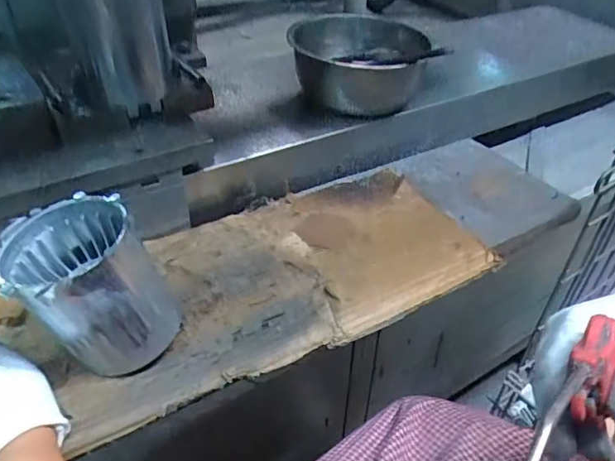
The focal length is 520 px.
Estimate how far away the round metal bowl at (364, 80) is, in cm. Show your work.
Opposite edges: (288, 43), (431, 43)
Real span ≈ 19.4 cm
Span in the image = 431 - 288 = 143 px
Depth = focal length · real span / span in the image = 520 · 19.4 / 143 = 70.5 cm
